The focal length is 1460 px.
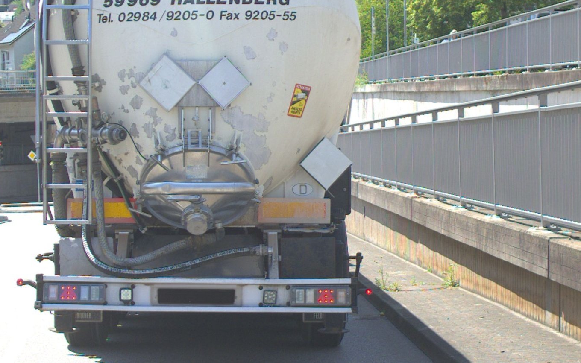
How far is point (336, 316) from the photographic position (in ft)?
34.4

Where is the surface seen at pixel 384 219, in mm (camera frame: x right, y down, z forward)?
(1927, 783, 30120)

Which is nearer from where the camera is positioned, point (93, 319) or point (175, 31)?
point (175, 31)

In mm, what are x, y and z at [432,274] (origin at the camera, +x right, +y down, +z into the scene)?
(2008, 1304, 20724)

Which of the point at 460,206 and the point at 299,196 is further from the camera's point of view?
the point at 460,206

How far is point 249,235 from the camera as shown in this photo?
13320 millimetres

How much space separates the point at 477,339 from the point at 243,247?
2.59 m

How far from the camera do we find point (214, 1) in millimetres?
10461

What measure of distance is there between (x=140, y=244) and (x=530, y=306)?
4893 mm

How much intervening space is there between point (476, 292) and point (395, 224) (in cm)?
1038

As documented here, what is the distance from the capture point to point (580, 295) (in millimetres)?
12263

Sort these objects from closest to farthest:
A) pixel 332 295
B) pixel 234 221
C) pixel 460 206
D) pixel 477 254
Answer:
pixel 332 295
pixel 234 221
pixel 477 254
pixel 460 206

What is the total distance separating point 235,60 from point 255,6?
465 millimetres

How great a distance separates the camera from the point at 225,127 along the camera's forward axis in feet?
34.2

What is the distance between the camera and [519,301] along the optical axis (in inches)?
588

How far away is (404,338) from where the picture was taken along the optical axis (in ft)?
46.0

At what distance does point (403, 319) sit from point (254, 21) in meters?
5.99

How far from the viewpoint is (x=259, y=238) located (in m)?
13.3

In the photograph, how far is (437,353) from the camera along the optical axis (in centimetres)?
1276

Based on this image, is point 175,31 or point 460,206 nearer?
point 175,31

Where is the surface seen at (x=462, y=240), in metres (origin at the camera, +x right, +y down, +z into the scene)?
(2.22, 0.76, 18.99)

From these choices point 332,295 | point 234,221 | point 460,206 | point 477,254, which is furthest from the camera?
point 460,206

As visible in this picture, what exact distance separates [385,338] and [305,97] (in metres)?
4.00
